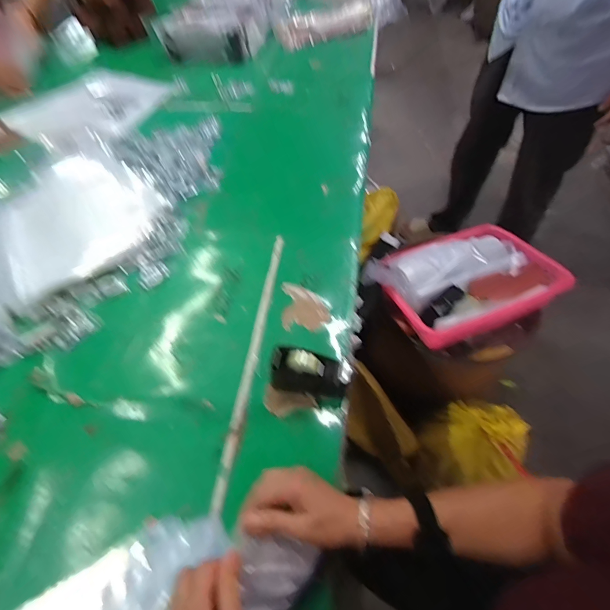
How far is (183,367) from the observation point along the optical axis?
56.7 cm

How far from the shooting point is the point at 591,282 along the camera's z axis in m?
1.24

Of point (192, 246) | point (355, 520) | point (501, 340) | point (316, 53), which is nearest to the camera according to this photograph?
point (355, 520)

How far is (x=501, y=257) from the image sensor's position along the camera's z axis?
2.509 ft

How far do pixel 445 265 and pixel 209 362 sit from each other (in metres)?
0.54

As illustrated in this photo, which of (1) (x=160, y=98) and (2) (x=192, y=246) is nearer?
(2) (x=192, y=246)

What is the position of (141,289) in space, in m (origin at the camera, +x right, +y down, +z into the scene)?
(-0.297, -0.029, 0.640)

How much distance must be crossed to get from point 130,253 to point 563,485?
2.371 ft

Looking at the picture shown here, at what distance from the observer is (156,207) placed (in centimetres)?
72.2

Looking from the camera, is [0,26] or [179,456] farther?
[0,26]

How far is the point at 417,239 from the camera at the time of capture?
4.676ft

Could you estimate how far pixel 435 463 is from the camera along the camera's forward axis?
31.38 inches

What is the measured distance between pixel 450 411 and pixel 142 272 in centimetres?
72.3

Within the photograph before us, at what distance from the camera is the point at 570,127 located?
845 millimetres

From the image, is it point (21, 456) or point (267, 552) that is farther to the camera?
point (21, 456)

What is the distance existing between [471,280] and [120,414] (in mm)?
713

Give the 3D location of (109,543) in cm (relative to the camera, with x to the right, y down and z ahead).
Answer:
(-24.6, 30.0, 44.4)

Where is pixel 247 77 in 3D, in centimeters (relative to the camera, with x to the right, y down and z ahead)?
(-16.5, -64.8, 100.5)

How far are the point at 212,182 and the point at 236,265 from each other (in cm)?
24.2

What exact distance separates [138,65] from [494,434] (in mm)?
1384

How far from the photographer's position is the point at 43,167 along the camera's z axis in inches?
31.58

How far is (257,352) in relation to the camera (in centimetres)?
56.0

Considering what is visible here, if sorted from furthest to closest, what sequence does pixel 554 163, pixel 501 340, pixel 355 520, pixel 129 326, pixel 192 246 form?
pixel 554 163 → pixel 501 340 → pixel 192 246 → pixel 129 326 → pixel 355 520
